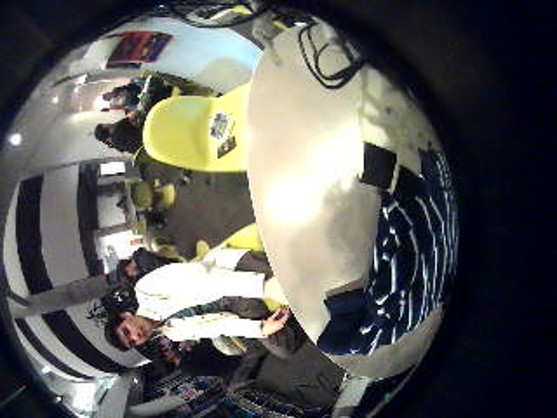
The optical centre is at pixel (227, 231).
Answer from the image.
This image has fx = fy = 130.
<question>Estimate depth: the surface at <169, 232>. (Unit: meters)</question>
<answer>2.95 m or so.</answer>
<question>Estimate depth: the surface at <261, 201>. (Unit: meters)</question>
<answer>0.24 m or so.</answer>
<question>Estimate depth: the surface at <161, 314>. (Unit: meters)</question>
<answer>0.51 m or so.</answer>
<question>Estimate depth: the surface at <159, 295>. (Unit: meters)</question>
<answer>0.51 m or so.</answer>
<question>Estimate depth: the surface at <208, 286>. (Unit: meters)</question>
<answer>0.48 m or so.</answer>
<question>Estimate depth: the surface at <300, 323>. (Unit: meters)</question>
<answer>0.21 m or so.</answer>
